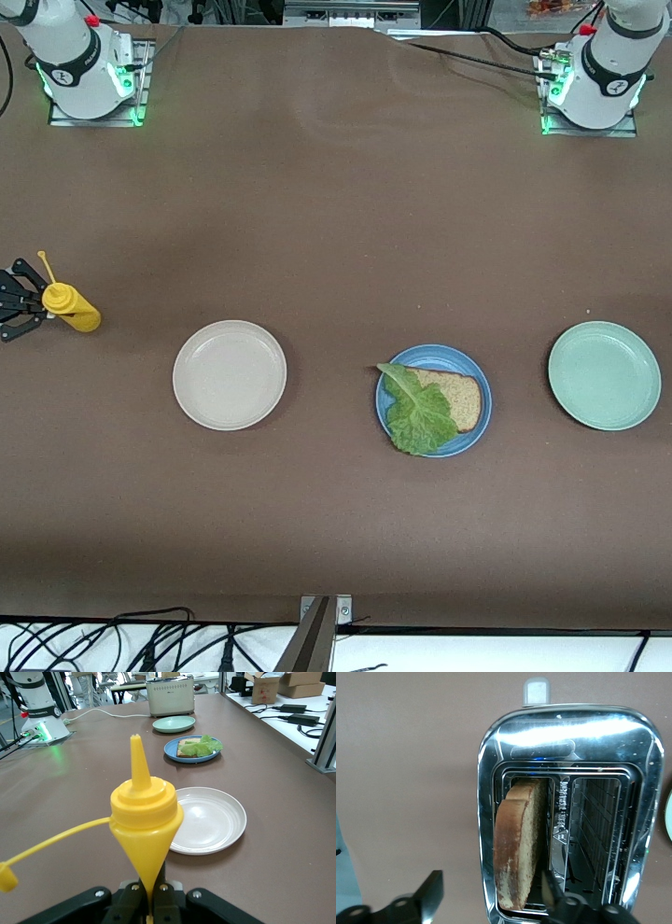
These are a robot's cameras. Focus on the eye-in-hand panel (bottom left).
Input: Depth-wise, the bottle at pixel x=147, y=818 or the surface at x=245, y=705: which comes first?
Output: The bottle at pixel x=147, y=818
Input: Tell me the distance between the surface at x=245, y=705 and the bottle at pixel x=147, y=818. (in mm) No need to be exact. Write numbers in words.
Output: One thousand three hundred seven millimetres
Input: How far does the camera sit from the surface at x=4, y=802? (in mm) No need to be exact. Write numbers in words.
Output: Five hundred seventy-nine millimetres
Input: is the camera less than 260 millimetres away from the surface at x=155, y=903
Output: Yes
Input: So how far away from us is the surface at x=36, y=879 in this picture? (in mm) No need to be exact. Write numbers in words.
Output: Three hundred sixty millimetres
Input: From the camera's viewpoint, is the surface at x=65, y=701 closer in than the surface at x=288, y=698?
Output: No
